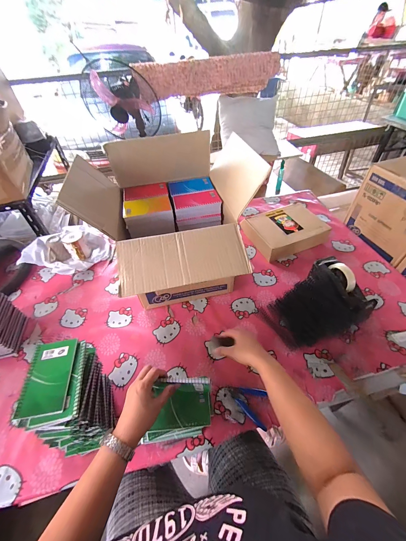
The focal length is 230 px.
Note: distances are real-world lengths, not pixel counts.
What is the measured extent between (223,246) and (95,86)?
1.283 meters

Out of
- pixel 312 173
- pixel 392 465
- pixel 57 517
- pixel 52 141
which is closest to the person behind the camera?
pixel 57 517

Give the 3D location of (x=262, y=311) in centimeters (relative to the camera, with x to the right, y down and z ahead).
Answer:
(19.0, 12.9, 72.3)

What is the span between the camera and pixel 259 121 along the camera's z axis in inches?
62.33

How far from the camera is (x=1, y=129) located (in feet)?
2.873

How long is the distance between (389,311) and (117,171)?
3.036ft

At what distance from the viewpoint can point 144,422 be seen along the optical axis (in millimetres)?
395

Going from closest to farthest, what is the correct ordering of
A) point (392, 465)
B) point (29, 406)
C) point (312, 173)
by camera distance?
1. point (29, 406)
2. point (392, 465)
3. point (312, 173)

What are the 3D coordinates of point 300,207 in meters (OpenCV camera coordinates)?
(0.403, -0.262, 0.938)

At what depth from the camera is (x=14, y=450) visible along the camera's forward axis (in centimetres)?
50.9

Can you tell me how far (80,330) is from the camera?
71.1cm

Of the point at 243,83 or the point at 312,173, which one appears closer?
the point at 243,83

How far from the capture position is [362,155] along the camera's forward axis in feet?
7.321

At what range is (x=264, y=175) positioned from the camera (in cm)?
50.8

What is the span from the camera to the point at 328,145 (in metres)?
2.037

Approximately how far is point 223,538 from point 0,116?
133.4cm

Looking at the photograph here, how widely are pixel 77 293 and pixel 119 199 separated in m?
0.386

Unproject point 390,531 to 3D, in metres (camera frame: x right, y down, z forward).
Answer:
(0.187, 0.260, 0.225)

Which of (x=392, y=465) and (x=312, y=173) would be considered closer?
(x=392, y=465)

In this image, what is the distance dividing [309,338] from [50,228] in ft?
4.060

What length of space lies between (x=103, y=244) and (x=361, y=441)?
1466 millimetres

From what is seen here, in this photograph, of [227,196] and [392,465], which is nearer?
[227,196]

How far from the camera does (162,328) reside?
0.702 m
